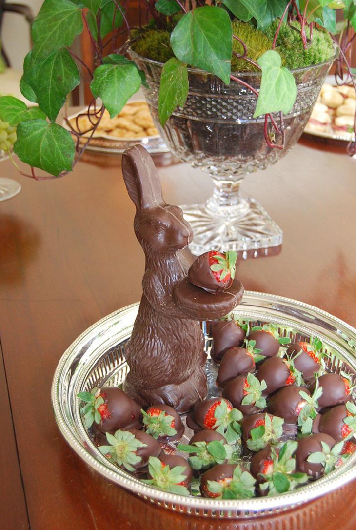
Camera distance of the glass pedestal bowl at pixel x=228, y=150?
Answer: 935mm
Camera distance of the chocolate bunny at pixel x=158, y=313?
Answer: 712mm
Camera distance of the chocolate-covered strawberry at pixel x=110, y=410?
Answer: 698mm
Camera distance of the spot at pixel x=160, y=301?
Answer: 702mm
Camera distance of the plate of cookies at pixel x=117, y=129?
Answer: 1242mm
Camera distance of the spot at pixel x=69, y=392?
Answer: 738mm
